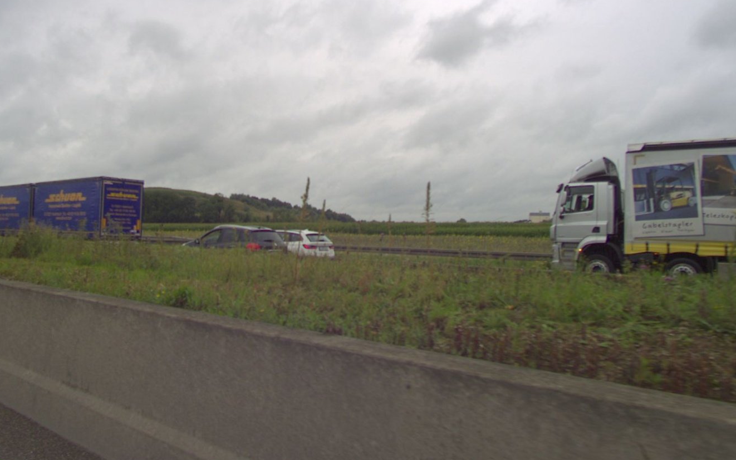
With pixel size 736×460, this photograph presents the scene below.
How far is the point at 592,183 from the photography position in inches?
681

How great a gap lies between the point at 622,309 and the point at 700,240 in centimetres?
1419

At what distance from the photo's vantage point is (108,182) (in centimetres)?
2691

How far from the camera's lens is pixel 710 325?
3.17 m

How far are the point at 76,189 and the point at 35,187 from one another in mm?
5205

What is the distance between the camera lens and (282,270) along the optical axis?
5.55 metres

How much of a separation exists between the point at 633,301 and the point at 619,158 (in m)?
14.7

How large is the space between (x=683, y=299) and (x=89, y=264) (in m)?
6.22

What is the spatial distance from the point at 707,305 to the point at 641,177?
46.9 ft

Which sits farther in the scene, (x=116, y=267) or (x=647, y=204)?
(x=647, y=204)

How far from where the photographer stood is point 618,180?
1691 cm

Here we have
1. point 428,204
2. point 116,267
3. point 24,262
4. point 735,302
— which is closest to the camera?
point 735,302

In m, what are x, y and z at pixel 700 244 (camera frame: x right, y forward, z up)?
(8.57, 15.71, -0.35)

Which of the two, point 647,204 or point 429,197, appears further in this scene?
point 647,204

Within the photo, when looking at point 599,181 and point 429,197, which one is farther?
point 599,181

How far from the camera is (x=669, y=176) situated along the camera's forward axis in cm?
1608

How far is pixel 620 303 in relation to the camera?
11.8 feet

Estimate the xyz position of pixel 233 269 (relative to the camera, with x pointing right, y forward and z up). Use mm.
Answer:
(-1438, 5809, -412)

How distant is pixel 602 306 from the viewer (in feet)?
11.6

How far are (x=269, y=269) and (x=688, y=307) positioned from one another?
3437 mm

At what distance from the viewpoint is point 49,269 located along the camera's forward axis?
6.26m

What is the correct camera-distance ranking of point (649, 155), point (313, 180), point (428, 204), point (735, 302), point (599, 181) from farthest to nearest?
point (599, 181) → point (649, 155) → point (313, 180) → point (428, 204) → point (735, 302)

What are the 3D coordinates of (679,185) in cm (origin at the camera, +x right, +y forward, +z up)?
(822, 1595, 119)
